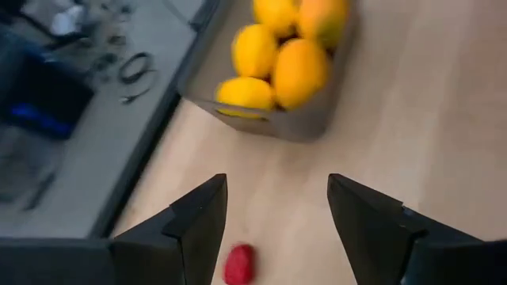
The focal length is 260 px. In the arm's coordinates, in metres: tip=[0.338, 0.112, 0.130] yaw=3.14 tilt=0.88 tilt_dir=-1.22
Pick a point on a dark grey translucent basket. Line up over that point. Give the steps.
Dark grey translucent basket: at (298, 125)
Going straight down, the gripper lands at: (328, 231)
Gap right in the image ≈ -0.009 m
Gap up in the image ≈ 0.084 m
Image right, in the arm's axes = (cos(yaw), sin(yaw)) = (cos(3.14), sin(3.14)) = (-1.000, 0.002)
Image up, in the arm's axes = (-sin(yaw), cos(yaw)) = (-0.002, -1.000)
Move = gap right × image right + gap up × image up = -0.009 × (-1.000, 0.002) + 0.084 × (-0.002, -1.000) = (0.009, -0.084) m
Target = tip + move = (0.338, 0.112) + (0.009, -0.084) = (0.347, 0.028) m
Length of the move = √(0.009² + (-0.084)²) = 0.084 m
Lined up already (within 0.02 m)? 0.084 ≥ 0.02, so no
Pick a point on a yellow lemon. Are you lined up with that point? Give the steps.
Yellow lemon: at (254, 43)
Going straight down, the gripper lands at: (328, 231)
Gap right in the image ≈ -0.043 m
Gap up in the image ≈ 0.182 m
Image right, in the arm's axes = (cos(yaw), sin(yaw)) = (cos(3.14), sin(3.14)) = (-1.000, 0.002)
Image up, in the arm's axes = (-sin(yaw), cos(yaw)) = (-0.002, -1.000)
Move = gap right × image right + gap up × image up = -0.043 × (-1.000, 0.002) + 0.182 × (-0.002, -1.000) = (0.043, -0.182) m
Target = tip + move = (0.338, 0.112) + (0.043, -0.182) = (0.381, -0.070) m
Length of the move = √(0.043² + (-0.182)²) = 0.187 m
Lined up (within 0.02 m)? 0.187 ≥ 0.02, so no
